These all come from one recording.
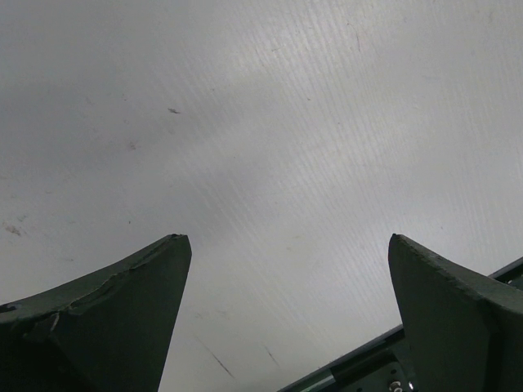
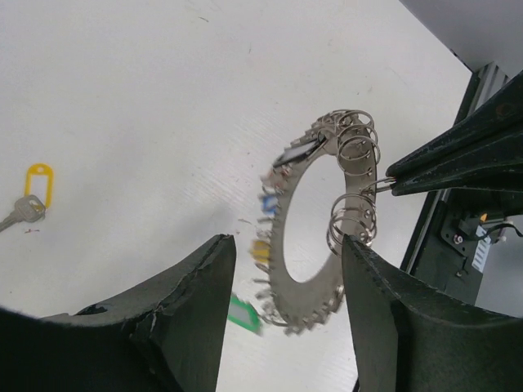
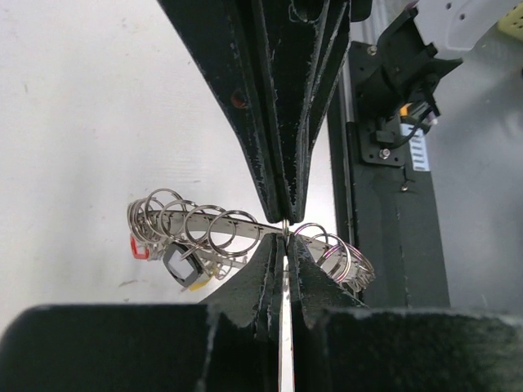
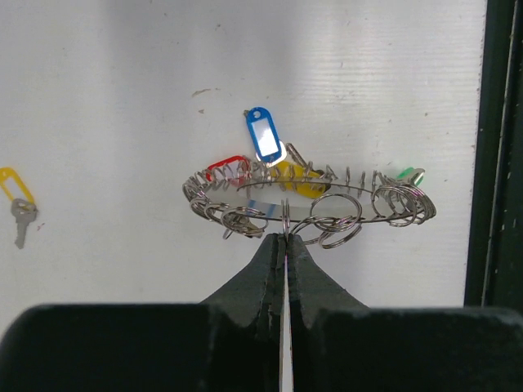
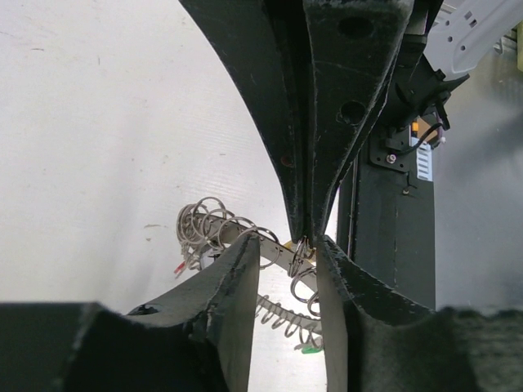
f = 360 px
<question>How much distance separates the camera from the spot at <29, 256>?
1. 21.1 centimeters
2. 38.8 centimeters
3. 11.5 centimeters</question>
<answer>2</answer>
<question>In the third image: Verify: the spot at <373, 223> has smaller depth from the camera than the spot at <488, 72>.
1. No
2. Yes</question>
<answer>2</answer>
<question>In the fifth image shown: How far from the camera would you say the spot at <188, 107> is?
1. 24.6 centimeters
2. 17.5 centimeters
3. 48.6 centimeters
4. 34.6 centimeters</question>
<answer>3</answer>
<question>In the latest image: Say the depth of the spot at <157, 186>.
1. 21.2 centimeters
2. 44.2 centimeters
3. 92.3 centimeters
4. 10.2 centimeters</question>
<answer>2</answer>
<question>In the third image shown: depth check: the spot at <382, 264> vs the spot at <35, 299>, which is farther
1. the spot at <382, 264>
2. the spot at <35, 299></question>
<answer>1</answer>
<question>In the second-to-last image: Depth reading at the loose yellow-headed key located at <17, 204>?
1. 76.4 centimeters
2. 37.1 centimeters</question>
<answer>2</answer>
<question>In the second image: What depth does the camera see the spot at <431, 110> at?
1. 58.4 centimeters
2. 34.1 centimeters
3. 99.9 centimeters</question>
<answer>1</answer>
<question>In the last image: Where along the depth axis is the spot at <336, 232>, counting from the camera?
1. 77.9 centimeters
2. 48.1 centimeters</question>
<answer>2</answer>
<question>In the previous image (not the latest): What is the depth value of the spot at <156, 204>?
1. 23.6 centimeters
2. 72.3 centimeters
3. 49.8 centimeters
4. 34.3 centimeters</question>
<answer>4</answer>
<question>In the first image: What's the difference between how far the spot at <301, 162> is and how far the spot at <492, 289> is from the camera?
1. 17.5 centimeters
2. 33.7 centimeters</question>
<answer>1</answer>
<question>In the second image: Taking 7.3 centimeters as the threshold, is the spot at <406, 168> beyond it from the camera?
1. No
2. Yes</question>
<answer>2</answer>
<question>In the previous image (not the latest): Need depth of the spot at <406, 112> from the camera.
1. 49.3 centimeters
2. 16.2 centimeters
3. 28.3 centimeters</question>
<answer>3</answer>
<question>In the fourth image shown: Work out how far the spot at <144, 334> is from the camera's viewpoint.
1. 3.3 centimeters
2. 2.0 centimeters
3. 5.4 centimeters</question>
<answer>1</answer>
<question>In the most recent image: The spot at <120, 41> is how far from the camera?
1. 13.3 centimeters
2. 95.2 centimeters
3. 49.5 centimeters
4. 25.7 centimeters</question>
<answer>3</answer>
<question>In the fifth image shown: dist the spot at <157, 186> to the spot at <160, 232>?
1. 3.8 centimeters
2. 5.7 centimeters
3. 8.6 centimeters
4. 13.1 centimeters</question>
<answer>2</answer>
